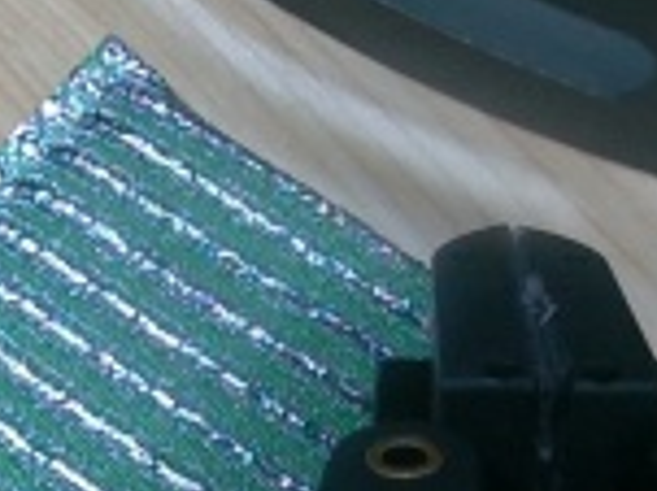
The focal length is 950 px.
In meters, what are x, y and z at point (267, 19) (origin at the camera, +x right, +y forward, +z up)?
(-0.009, 0.149, 0.035)

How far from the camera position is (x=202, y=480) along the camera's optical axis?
0.12 m

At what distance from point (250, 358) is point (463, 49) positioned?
53mm

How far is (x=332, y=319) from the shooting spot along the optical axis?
12.8 cm

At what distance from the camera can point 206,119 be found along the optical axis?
14.1cm

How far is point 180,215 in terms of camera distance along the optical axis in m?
0.13

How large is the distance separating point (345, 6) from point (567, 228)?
0.152 feet

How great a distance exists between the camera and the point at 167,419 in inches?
4.81

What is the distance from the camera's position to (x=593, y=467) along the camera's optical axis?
7.7 cm

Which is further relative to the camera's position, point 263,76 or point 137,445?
point 263,76

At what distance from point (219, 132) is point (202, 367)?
0.04 meters

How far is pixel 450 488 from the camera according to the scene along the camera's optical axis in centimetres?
6.9

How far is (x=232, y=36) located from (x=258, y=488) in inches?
2.71

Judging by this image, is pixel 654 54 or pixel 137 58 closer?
pixel 654 54

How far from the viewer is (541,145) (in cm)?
14.1

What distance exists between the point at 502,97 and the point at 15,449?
0.08 meters

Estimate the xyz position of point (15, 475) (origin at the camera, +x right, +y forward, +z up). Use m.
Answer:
(-0.038, 0.119, -0.028)

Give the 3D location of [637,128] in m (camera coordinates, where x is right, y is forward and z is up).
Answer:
(0.044, 0.131, 0.017)

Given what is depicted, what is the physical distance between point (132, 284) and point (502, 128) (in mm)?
59

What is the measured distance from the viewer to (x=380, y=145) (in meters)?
0.14
